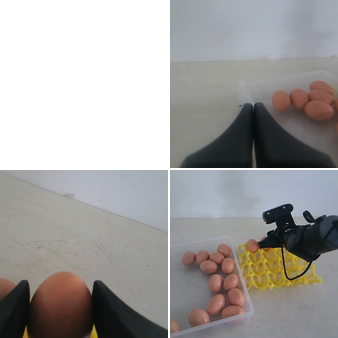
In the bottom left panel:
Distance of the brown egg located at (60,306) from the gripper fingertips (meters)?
Close to 0.024 m.
